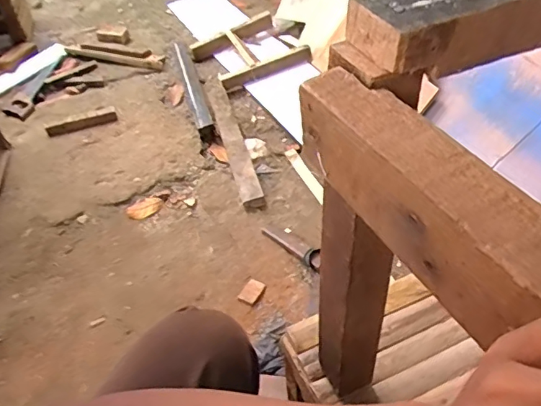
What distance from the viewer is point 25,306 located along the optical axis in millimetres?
1117

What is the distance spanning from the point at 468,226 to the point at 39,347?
1.092m

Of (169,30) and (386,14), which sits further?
(169,30)

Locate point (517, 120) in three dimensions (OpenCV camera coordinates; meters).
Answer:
(0.632, -0.211, 1.272)

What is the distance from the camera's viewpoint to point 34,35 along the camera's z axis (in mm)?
2044

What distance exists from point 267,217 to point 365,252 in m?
0.925

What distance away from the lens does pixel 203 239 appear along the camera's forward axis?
1.275 meters

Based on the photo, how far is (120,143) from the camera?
152.9cm

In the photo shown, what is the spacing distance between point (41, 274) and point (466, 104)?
1190 millimetres

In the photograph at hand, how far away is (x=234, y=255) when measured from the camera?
120.1 cm

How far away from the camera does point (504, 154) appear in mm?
1273

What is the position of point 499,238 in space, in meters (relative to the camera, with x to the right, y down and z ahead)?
(0.089, 0.014, 0.194)

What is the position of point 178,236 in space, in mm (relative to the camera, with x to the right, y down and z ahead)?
(-242, 89, 1289)

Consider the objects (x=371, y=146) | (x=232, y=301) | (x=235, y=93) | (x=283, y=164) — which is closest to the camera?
(x=371, y=146)

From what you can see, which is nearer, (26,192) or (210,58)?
(26,192)

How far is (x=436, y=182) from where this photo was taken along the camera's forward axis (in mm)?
220

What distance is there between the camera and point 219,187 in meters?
1.377

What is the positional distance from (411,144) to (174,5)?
230.3 cm

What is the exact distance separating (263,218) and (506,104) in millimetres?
696

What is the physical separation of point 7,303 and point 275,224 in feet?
2.175

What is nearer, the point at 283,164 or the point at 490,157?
the point at 490,157

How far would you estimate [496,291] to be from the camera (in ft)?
0.642

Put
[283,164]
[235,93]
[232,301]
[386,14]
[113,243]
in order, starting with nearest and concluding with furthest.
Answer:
[386,14] → [232,301] → [113,243] → [283,164] → [235,93]
